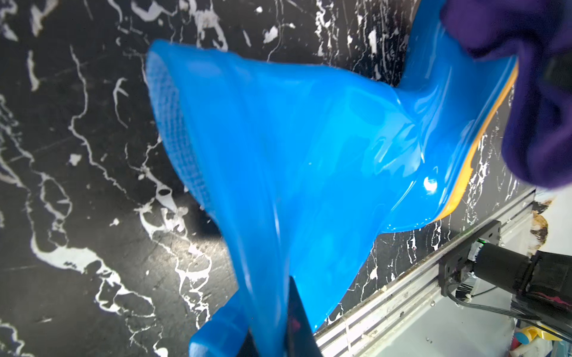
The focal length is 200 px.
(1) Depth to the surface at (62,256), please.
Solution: ~123 mm.
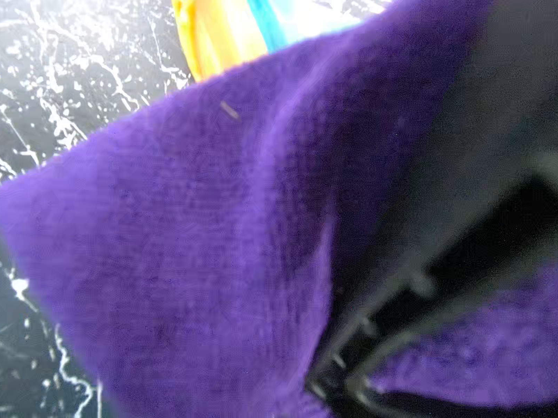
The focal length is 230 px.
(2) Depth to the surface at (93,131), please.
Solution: ~129 mm.
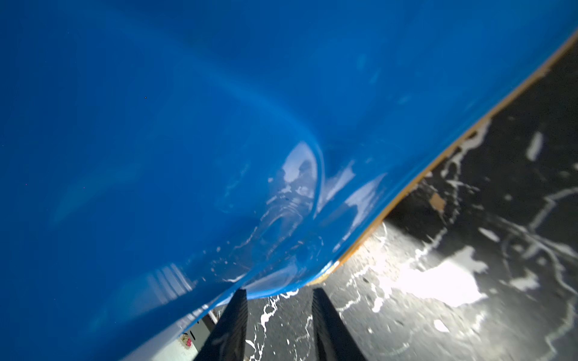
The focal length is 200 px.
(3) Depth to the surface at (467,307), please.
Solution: ~106 mm.
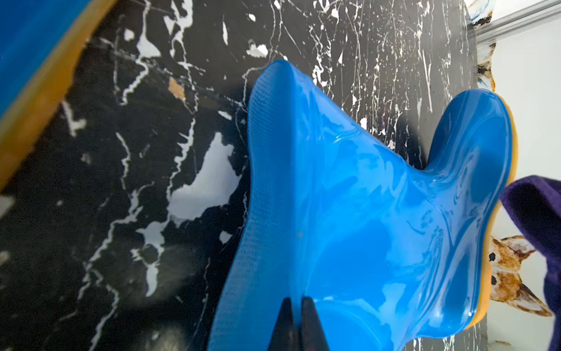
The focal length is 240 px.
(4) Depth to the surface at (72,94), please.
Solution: ~86 mm.
